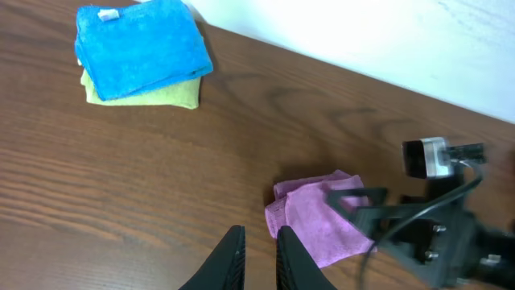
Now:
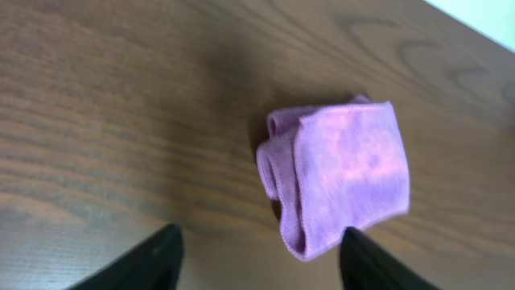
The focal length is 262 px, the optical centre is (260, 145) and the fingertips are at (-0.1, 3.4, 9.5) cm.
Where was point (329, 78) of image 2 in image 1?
[319, 155]
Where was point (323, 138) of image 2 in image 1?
[306, 201]
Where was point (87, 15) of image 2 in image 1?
[174, 132]
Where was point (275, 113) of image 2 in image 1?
[278, 185]
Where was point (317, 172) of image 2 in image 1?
[301, 223]
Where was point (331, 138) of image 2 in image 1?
[312, 201]
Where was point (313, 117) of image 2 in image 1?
[297, 191]
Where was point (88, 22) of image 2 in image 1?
[174, 135]
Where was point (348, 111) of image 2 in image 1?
[322, 185]
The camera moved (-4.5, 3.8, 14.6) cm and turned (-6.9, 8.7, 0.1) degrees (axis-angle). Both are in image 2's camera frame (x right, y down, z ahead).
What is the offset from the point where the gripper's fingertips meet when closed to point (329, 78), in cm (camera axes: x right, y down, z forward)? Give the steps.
In image 1: (319, 155)
Lens distortion: small
Corrected for the turn = (319, 155) rotated by (6.9, -8.7, -0.1) degrees = (278, 123)
Disparity in x = 278 − 329 = -51 px
Pixels from centre = 278 − 260 = 18 px
Depth = (focal length × move right − pixels from centre × move ahead) ÷ disparity = (262 × (-4.5) − 18 × 14.6) ÷ (-51) = (-1179 − 262.8) ÷ (-51) = -1441.8 ÷ (-51) = 28.3 cm
Right of the camera = (x − centre x) × depth ÷ focal length = (329 − 260) × 28.3 ÷ 262 = 7.5 cm
Down from the camera = (y − centre y) × depth ÷ focal length = (78 − 145) × 28.3 ÷ 262 = -7.2 cm
From the fingertips = (right, down, depth) − fingertips = (7.5, -7.2, 28.3) − (-0.1, 3.4, 9.5) = (7.6, -10.6, 18.8) cm
Would the fingertips close on that exact spot? no
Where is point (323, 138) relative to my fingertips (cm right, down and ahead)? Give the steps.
In image 1: (306, 201)
Lens distortion: small
Corrected for the turn = (306, 201) rotated by (6.9, -8.7, -0.1) degrees = (265, 168)
Disparity in x = 265 − 323 = -58 px
Pixels from centre = 265 − 260 = 5 px
Depth = (focal length × move right − pixels from centre × move ahead) ÷ disparity = (262 × (-4.5) − 5 × 14.6) ÷ (-58) = (-1179 − 73) ÷ (-58) = -1252 ÷ (-58) = 21.6 cm
Right of the camera = (x − centre x) × depth ÷ focal length = (323 − 260) × 21.6 ÷ 262 = 5.2 cm
Down from the camera = (y − centre y) × depth ÷ focal length = (138 − 145) × 21.6 ÷ 262 = -0.6 cm
From the fingertips = (right, down, depth) − fingertips = (5.2, -0.6, 21.6) − (-0.1, 3.4, 9.5) = (5.3, -4.0, 12.1) cm
Would the fingertips close on that exact spot? no
